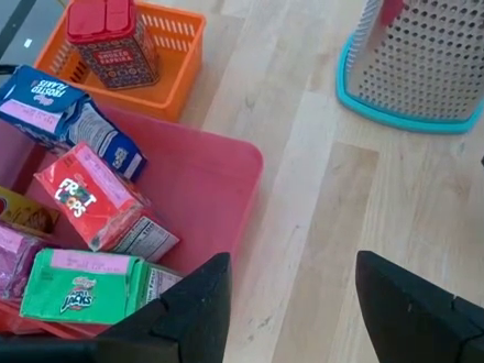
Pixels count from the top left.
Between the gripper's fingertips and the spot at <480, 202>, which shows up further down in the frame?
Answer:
the gripper's fingertips
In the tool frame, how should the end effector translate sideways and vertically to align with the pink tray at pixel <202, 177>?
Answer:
left by 6.9 cm, down by 4.6 cm
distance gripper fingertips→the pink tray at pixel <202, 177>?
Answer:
around 26.7 cm
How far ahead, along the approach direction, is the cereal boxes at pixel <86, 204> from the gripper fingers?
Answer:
around 12.2 cm
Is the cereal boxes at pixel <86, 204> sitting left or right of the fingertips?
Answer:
left
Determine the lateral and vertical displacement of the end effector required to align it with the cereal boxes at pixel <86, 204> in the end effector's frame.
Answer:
left by 12.4 cm, down by 2.6 cm
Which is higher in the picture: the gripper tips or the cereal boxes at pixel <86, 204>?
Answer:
the cereal boxes at pixel <86, 204>
